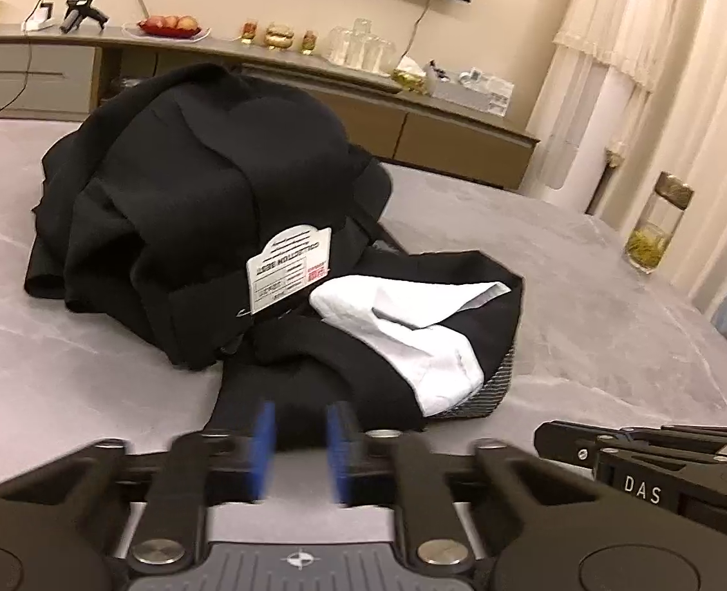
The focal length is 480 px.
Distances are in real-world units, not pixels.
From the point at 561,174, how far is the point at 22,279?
82.23 inches

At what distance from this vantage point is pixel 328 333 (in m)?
0.243

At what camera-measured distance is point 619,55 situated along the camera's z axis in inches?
64.25

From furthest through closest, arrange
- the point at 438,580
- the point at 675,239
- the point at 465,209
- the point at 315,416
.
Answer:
the point at 675,239
the point at 465,209
the point at 315,416
the point at 438,580

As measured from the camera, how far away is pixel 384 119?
1679 millimetres

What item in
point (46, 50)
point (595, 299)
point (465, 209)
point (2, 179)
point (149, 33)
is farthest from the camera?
point (149, 33)

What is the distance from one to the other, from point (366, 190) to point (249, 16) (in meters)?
1.706

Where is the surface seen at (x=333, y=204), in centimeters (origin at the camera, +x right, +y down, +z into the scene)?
(-1.7, -5.3, 28.0)

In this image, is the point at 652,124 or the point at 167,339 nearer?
the point at 167,339

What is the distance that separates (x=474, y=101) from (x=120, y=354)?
6.709 ft

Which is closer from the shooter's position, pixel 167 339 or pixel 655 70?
pixel 167 339

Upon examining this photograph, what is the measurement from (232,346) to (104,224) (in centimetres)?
10.0

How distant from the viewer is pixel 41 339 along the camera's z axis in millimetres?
239

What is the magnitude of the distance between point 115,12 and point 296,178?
186.8cm

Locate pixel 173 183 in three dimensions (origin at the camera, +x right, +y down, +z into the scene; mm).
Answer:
(-98, -59, 234)

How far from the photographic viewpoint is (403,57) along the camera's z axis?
6.266 ft

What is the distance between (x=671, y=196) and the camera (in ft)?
2.118

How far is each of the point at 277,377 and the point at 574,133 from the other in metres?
2.042

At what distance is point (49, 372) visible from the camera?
22.3cm

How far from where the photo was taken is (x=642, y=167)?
73.54 inches

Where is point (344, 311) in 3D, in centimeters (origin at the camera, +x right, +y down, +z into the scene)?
(-1.0, 0.9, 26.3)

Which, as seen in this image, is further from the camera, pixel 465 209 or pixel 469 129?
pixel 469 129

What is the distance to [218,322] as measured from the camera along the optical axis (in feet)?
0.843
